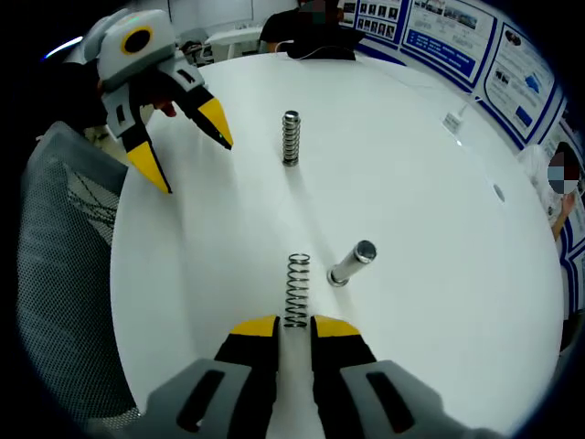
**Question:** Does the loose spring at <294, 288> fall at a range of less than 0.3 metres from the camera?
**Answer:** yes

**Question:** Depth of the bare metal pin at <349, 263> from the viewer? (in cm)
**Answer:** 9.5 centimetres

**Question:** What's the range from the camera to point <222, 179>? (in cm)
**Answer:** 17.6 centimetres

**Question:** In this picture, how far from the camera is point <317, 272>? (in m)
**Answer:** 0.139 metres

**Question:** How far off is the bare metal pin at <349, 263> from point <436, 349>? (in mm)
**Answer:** 128 millimetres

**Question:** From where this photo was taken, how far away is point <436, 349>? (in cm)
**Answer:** 10.6 centimetres

